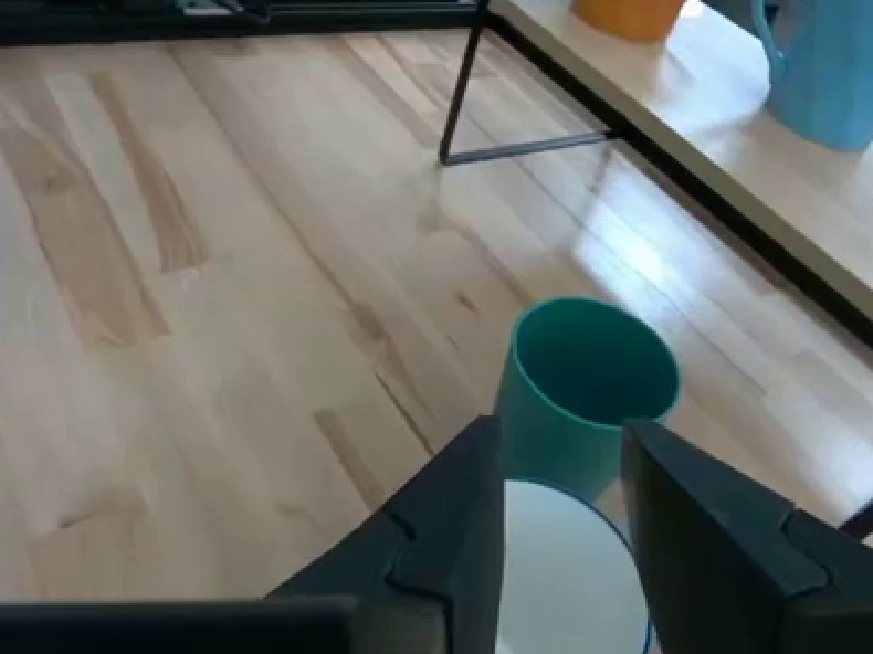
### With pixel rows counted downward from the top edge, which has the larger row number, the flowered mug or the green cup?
the flowered mug

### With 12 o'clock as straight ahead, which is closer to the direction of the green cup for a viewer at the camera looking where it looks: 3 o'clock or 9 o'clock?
3 o'clock

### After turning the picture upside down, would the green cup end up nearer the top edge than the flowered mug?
no

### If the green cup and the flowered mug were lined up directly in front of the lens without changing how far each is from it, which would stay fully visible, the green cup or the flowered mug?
the flowered mug

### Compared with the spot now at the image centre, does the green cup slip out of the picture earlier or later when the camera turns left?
earlier

